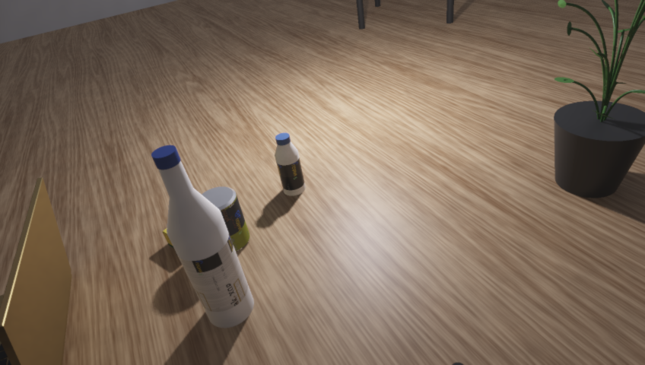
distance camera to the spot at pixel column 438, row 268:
27 inches.
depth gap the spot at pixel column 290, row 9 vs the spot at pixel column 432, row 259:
67 inches.
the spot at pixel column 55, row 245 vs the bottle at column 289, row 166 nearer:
The spot at pixel column 55, row 245.
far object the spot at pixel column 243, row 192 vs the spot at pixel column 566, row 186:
The spot at pixel column 243, row 192.
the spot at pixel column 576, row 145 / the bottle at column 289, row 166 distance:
21 inches.
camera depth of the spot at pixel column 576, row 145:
28 inches.
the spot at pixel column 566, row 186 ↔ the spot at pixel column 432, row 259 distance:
12 inches.
